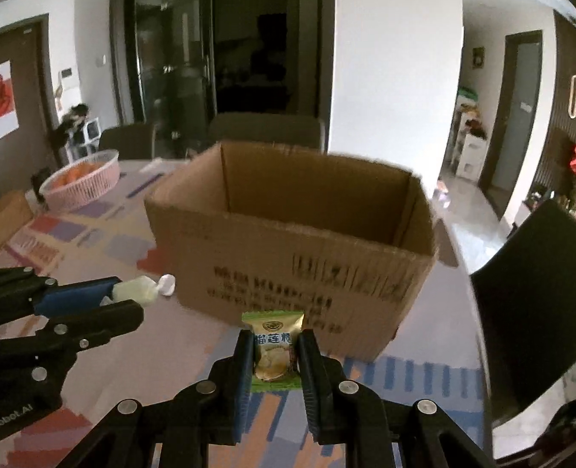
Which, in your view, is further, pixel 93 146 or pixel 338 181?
pixel 93 146

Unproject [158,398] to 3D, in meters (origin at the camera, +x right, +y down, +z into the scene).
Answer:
(-0.126, 0.156, 0.195)

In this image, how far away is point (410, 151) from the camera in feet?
3.895

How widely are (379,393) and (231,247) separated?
0.196 metres

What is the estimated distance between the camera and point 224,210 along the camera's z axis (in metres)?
0.352

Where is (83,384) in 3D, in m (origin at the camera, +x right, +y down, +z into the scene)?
(-0.227, 0.158, 0.188)

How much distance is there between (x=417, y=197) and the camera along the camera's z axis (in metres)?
0.230

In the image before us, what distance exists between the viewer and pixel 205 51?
1.266m

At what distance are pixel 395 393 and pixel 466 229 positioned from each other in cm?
218.9

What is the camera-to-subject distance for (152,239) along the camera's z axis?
1.313 feet

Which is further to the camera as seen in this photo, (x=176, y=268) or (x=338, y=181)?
(x=338, y=181)

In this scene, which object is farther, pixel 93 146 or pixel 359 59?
pixel 93 146

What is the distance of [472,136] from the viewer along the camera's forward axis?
2.504 m

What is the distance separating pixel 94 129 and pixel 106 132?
1.261m

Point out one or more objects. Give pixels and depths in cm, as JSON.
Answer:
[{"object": "table", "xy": [439, 335], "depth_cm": 26.2}]

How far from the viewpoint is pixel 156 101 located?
158.9cm

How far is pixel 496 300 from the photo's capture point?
1.696ft

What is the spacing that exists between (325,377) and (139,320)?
0.100 metres
